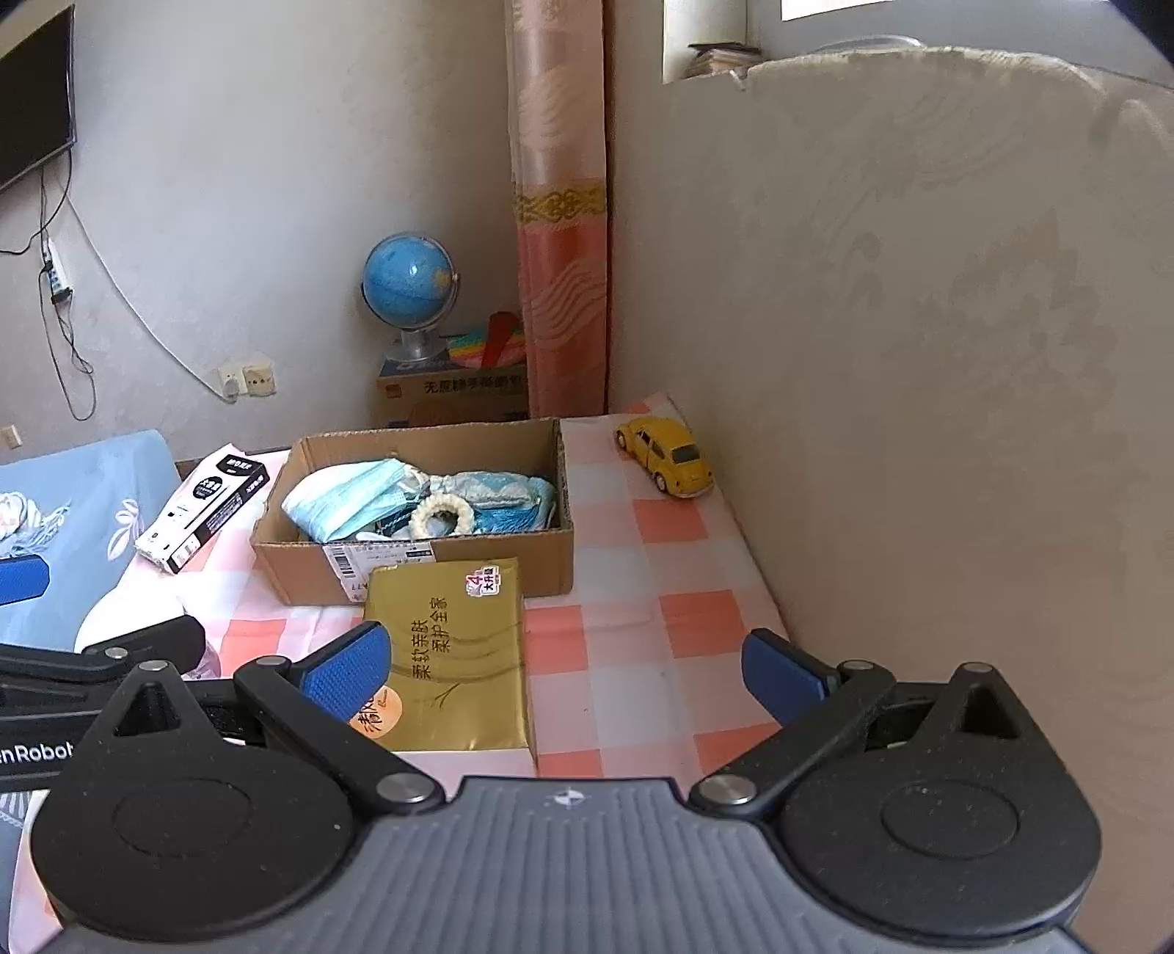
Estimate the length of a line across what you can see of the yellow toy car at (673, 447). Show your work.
Physical size ≈ 5.1 cm
Endpoints: (648, 473), (689, 433)
Size in the image = √((689 − 648)² + (473 − 433)²) = 57 px
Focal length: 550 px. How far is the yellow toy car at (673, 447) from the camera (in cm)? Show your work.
Depth = focal length × physical size ÷ size in the image = 550 × 5.1 ÷ 57 = 49.2 cm
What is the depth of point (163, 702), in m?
0.07
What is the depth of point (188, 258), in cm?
102.6
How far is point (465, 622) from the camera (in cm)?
29.4
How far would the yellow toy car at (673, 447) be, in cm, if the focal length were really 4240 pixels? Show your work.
Depth = focal length × physical size ÷ size in the image = 4240 × 5.1 ÷ 57 = 379.4 cm
